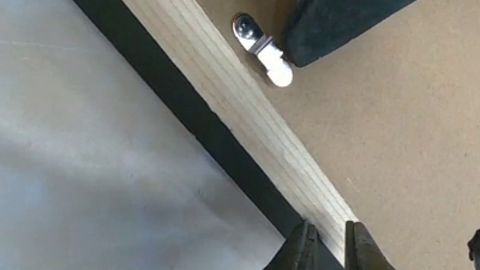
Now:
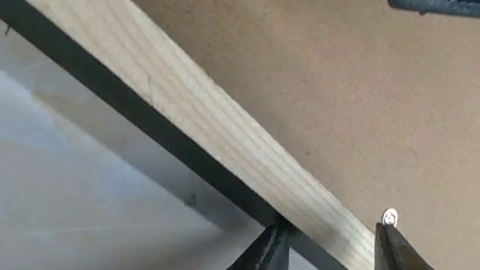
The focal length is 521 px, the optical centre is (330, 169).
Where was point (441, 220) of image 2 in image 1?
[413, 82]
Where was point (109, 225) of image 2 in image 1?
[14, 41]
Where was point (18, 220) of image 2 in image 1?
out of view
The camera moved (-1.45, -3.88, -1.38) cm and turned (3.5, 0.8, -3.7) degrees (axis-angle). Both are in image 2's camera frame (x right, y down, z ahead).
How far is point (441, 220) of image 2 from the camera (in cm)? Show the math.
In image 1: (413, 82)
Lens distortion: small
With the camera's turn undone = (413, 82) rotated by (-3.5, -0.8, 3.7) degrees = (409, 120)
Disparity in y = 120 - 220 = -100 px
Pixels from centre = 120 - 169 = -49 px
Depth = (focal length × move down - pixels from centre × move ahead) / disparity = (521 × (-3.88) - (-49) × (-1.38)) / (-100) = (-2021.48 - 67.62) / (-100) = -2089.1 / (-100) = 20.9 cm
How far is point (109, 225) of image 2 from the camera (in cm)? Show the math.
In image 1: (14, 41)
Lens distortion: small
With the camera's turn undone = (14, 41) rotated by (-3.5, -0.8, 3.7) degrees = (16, 53)
Disparity in y = 53 - 225 = -172 px
Pixels from centre = 53 - 169 = -116 px
Depth = (focal length × move down - pixels from centre × move ahead) / disparity = (521 × (-3.88) - (-116) × (-1.38)) / (-172) = (-2021.48 - 160.08) / (-172) = -2181.56 / (-172) = 12.7 cm
